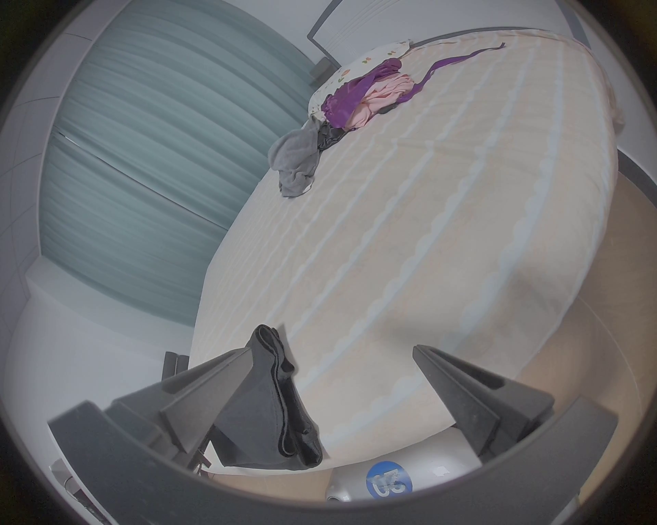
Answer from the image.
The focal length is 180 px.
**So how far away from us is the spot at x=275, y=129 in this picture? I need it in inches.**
49.3 in

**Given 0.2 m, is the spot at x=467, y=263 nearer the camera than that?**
yes

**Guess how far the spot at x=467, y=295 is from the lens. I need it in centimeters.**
12.2 cm

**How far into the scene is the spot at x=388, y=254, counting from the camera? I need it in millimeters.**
198 mm

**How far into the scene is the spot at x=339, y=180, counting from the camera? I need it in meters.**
0.344 m

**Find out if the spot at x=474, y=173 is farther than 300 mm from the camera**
no

